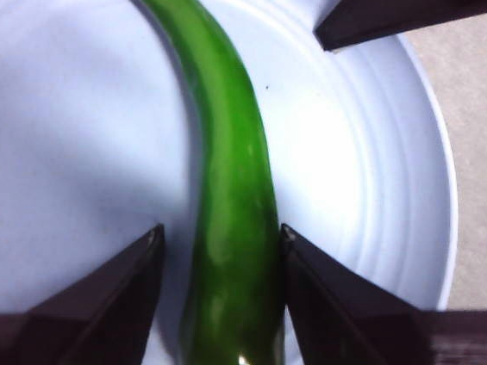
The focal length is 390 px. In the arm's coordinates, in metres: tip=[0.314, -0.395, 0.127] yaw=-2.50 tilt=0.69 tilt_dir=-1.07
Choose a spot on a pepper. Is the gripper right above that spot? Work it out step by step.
Pepper: pixel (234, 175)
Where the gripper would land: (221, 238)
Gap right in the image ≈ 0.002 m
Gap up in the image ≈ 0.018 m
Image right, in the arm's axes = (cos(yaw), sin(yaw)) = (cos(-2.50), sin(-2.50)) = (-0.801, -0.598)
Image up, in the arm's axes = (-sin(yaw), cos(yaw)) = (0.598, -0.801)
Move = gap right × image right + gap up × image up = 0.002 × (-0.801, -0.598) + 0.018 × (0.598, -0.801) = (0.009, -0.016) m
Target = tip + move = (0.314, -0.395) + (0.009, -0.016) = (0.323, -0.411) m
Length of the move = √(0.009² + (-0.016)²) = 0.018 m
Lined up (within 0.02 m)? 0.018 < 0.02, so yes
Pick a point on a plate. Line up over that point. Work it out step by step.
Plate: pixel (43, 125)
Where the gripper would land: (221, 238)
Gap right in the image ≈ -0.065 m
Gap up in the image ≈ 0.043 m
Image right, in the arm's axes = (cos(yaw), sin(yaw)) = (cos(-2.50), sin(-2.50)) = (-0.801, -0.598)
Image up, in the arm's axes = (-sin(yaw), cos(yaw)) = (0.598, -0.801)
Move = gap right × image right + gap up × image up = -0.065 × (-0.801, -0.598) + 0.043 × (0.598, -0.801) = (0.078, 0.004) m
Target = tip + move = (0.314, -0.395) + (0.078, 0.004) = (0.392, -0.391) m
Length of the move = √(0.078² + 0.004²) = 0.078 m
Already lined up (within 0.02 m)? 0.078 ≥ 0.02, so no
